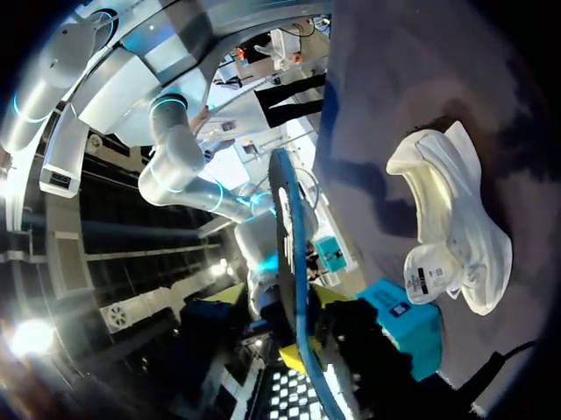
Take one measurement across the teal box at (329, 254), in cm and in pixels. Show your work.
Physical size ≈ 18.4 cm
Edge pixels: (320, 258), (340, 250)
Size in the image = √((340 − 320)² + (258 − 250)²) = 22 px
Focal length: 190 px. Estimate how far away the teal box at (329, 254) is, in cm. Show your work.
Distance = focal length × physical size / size in the image = 190 × 18.4 / 22 = 158.9 cm
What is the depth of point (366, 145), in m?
0.388
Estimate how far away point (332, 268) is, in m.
1.482
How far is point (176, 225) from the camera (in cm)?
585.4
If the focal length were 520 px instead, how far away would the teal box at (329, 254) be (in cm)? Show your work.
Distance = focal length × physical size / size in the image = 520 × 18.4 / 22 = 434.9 cm
